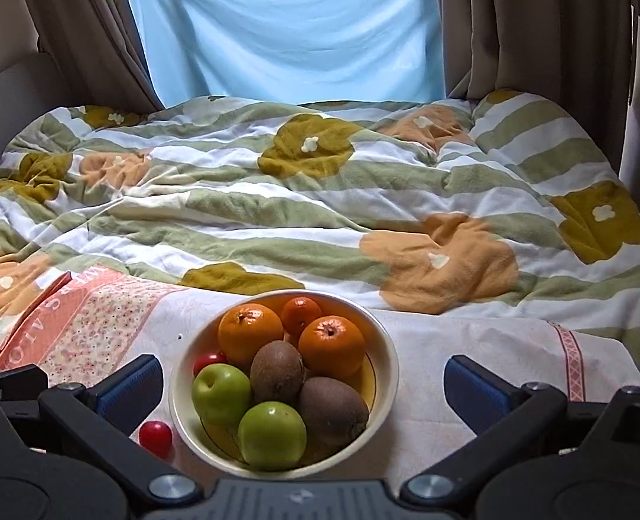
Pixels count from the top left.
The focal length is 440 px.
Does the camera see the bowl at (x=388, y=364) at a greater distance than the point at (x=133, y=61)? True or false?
False
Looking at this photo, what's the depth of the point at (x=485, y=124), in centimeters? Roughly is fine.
111 centimeters from the camera.
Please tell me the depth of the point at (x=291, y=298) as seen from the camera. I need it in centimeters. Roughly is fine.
It's roughly 45 centimeters from the lens.
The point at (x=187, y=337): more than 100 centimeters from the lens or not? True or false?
False
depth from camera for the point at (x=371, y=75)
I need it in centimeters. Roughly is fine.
Around 148 centimeters.
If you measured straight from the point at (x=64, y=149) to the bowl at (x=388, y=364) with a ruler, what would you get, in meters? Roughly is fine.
roughly 1.37 meters
